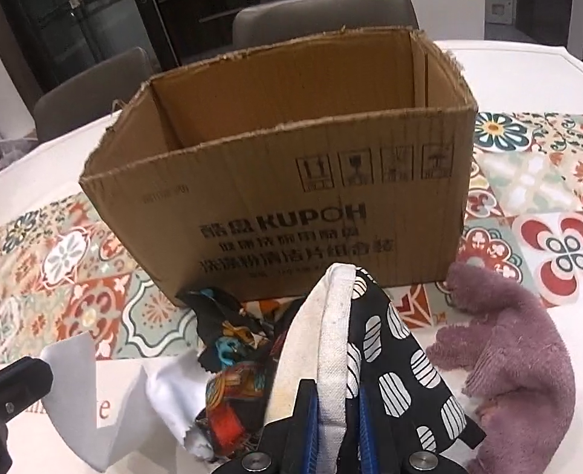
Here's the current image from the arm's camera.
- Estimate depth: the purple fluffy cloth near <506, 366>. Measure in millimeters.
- 168 millimeters
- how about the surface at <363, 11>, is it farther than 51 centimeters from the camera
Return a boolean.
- true
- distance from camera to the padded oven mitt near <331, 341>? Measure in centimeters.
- 11.6 centimeters
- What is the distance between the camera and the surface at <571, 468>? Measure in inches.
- 6.0 inches
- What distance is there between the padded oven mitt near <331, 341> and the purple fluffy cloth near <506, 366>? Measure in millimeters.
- 120 millimeters
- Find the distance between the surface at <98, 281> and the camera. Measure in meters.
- 0.378 meters
